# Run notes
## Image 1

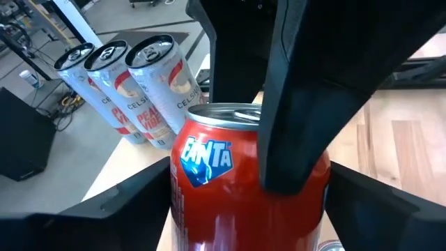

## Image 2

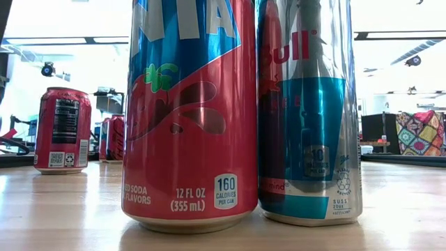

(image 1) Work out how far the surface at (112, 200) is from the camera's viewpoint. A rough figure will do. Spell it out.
Sixty-four millimetres

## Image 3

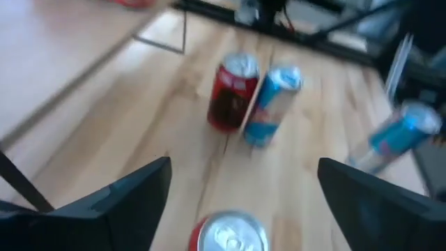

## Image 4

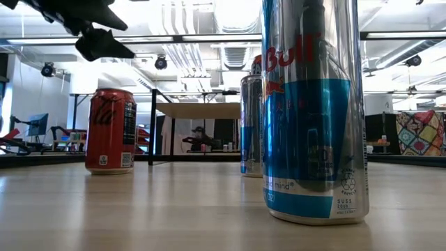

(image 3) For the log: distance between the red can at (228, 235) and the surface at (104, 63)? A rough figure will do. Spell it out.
Two hundred seventeen millimetres

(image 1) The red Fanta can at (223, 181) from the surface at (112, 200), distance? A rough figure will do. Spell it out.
Thirty-two millimetres

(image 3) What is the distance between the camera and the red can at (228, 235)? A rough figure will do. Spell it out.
One hundred sixty-eight millimetres

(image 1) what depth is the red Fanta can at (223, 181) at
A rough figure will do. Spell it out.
Seventy millimetres

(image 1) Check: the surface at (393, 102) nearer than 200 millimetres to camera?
No

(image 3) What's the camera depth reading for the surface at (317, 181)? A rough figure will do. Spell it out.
Three hundred sixty-six millimetres

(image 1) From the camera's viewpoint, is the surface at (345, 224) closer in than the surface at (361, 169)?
Yes

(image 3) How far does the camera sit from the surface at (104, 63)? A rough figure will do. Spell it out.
Two hundred forty-six millimetres

